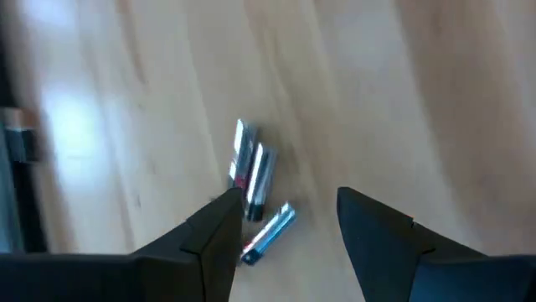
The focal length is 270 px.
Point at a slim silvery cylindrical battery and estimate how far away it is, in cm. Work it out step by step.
Pixel: (260, 187)
Opposite edges: (252, 221), (267, 147)
Apparent size = √((267 - 252)² + (221 - 147)²) = 76 px
Physical size ≈ 4.9 cm
Distance = focal length · physical size / apparent size = 270 · 4.9 / 76 = 17.4 cm
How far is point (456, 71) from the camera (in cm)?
15.0
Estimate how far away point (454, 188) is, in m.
0.15
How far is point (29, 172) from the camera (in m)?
0.24
